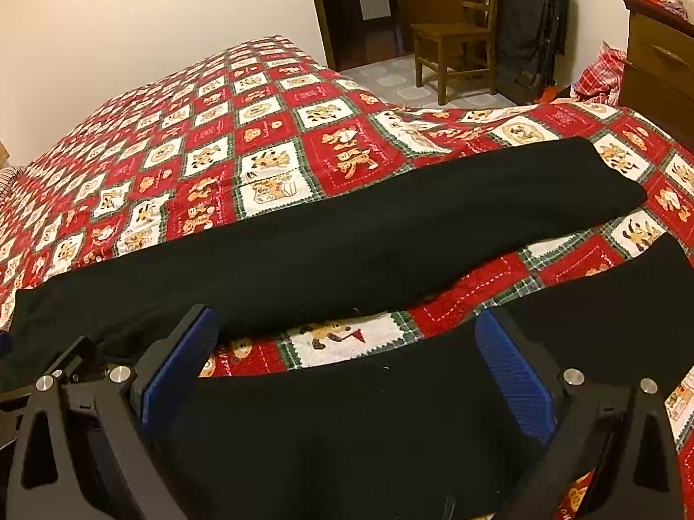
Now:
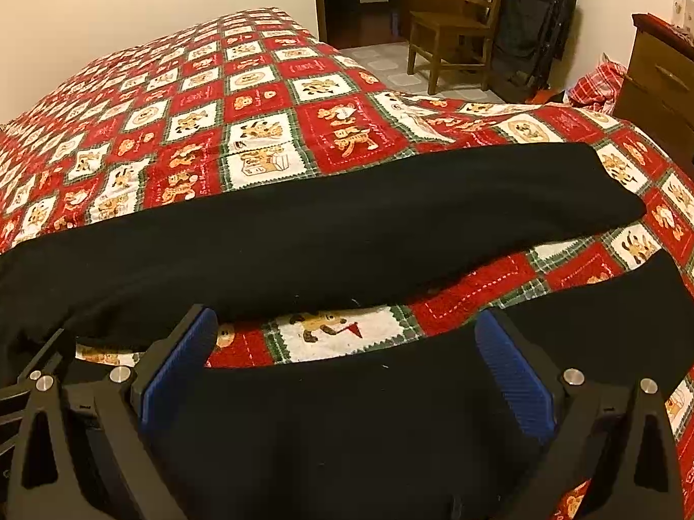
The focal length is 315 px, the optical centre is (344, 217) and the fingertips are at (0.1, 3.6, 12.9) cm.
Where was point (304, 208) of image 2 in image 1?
[310, 228]
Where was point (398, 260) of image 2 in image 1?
[396, 270]
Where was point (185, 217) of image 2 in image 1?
[203, 243]
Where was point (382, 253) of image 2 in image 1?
[381, 264]
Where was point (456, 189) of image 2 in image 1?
[450, 199]
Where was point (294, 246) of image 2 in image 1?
[301, 264]
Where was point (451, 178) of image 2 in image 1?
[445, 188]
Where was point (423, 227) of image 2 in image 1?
[419, 238]
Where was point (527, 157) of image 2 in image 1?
[521, 159]
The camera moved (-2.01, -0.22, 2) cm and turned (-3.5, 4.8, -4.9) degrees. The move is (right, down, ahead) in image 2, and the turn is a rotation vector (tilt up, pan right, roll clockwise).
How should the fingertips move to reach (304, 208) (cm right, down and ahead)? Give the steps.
Match in image 1: (310, 228)
Lens distortion: small
With the camera's turn undone = (310, 228) rotated by (3.5, -4.8, 4.9) degrees = (283, 205)
Shift in x = 283 − 304 = -21 px
Pixels from centre = 283 − 344 = -61 px
Depth = (focal length × move right − pixels from centre × move ahead) ÷ shift = (315 × (-2.01) − (-61) × 2) ÷ (-21) = (-633.15 − (-122)) ÷ (-21) = -511.15 ÷ (-21) = 24.3 cm
Right of the camera = (x − centre x) × depth ÷ focal length = (304 − 344) × 24.3 ÷ 315 = -3.1 cm
Down from the camera = (y − centre y) × depth ÷ focal length = (208 − 217) × 24.3 ÷ 315 = -0.7 cm
From the fingertips = (right, down, depth) − fingertips = (-3.1, -0.7, 24.3) − (0.1, 3.6, 12.9) = (-3.2, -4.3, 11.4) cm
Between the fingers? no
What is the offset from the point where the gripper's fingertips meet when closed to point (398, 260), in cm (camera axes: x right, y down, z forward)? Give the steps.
Match in image 1: (396, 270)
Lens distortion: small
With the camera's turn undone = (396, 270) rotated by (3.5, -4.8, 4.9) degrees = (365, 253)
Shift in x = 365 − 398 = -33 px
Pixels from centre = 365 − 344 = 21 px
Depth = (focal length × move right − pixels from centre × move ahead) ÷ shift = (315 × (-2.01) − 21 × 2) ÷ (-33) = (-633.15 − 42) ÷ (-33) = -675.15 ÷ (-33) = 20.5 cm
Right of the camera = (x − centre x) × depth ÷ focal length = (398 − 344) × 20.5 ÷ 315 = 3.5 cm
Down from the camera = (y − centre y) × depth ÷ focal length = (260 − 217) × 20.5 ÷ 315 = 2.8 cm
From the fingertips = (right, down, depth) − fingertips = (3.5, 2.8, 20.5) − (0.1, 3.6, 12.9) = (3.4, -0.8, 7.6) cm
Between the fingers? no
